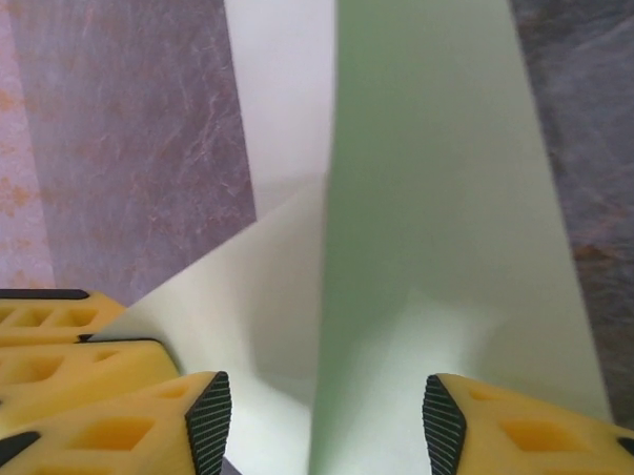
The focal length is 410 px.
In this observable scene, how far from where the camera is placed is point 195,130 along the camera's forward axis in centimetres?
19.0

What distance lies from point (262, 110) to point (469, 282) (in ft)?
0.308

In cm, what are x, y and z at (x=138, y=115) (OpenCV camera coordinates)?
(-10.5, -7.2, 24.2)

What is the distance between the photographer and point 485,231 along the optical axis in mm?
90

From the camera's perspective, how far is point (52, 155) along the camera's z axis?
475 millimetres

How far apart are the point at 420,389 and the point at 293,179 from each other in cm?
7.6

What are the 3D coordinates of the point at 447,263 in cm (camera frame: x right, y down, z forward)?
(3.1, 0.6, 9.8)

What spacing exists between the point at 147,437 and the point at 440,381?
54 millimetres

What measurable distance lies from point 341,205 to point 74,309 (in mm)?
86

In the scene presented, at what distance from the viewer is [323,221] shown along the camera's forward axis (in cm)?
13.0

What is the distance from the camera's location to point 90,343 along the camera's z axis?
0.111m

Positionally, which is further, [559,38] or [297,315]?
[297,315]

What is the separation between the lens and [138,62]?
0.232 metres

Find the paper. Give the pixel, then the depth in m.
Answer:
(427, 198), 0.100 m

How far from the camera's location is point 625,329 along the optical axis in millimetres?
72

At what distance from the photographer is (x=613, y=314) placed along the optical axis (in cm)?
7.3

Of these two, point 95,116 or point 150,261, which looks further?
point 95,116

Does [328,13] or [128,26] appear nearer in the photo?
[328,13]
